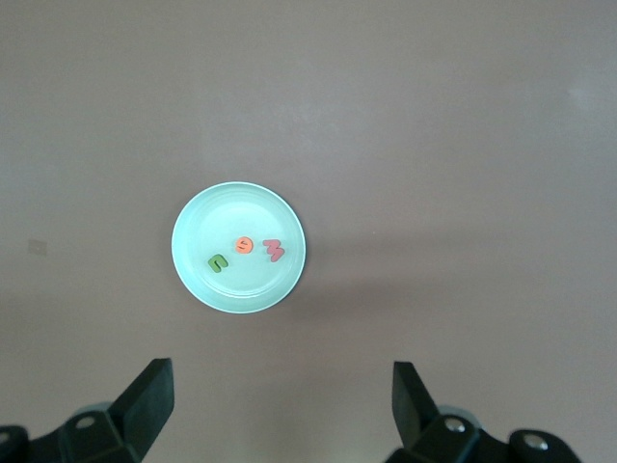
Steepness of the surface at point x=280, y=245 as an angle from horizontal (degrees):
6
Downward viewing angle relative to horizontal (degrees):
82
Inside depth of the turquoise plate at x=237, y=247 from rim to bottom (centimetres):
2.0
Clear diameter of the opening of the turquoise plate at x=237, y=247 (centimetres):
18.7
